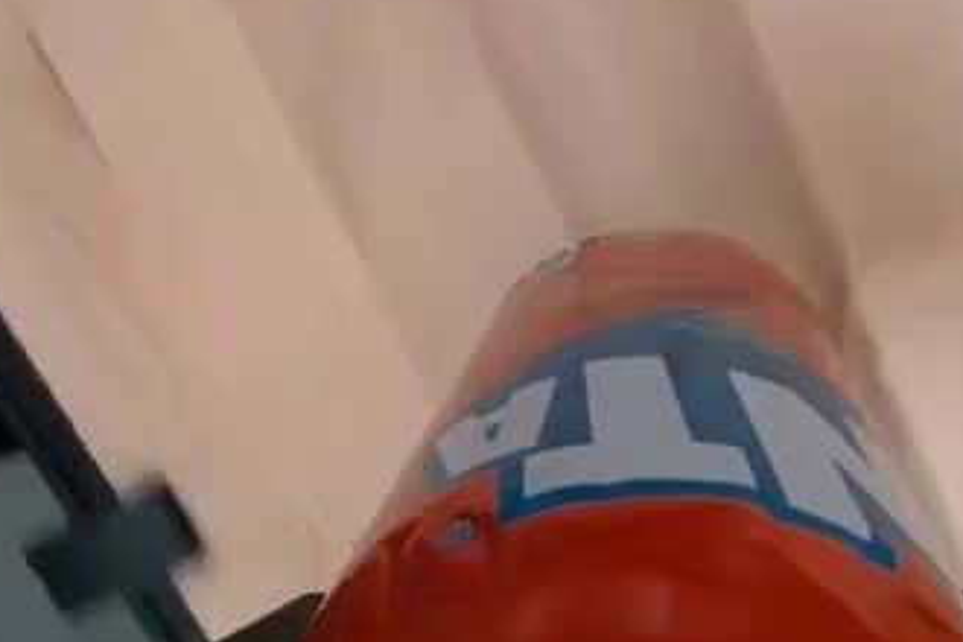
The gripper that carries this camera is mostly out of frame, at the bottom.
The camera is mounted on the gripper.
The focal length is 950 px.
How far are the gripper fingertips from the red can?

4.1 cm

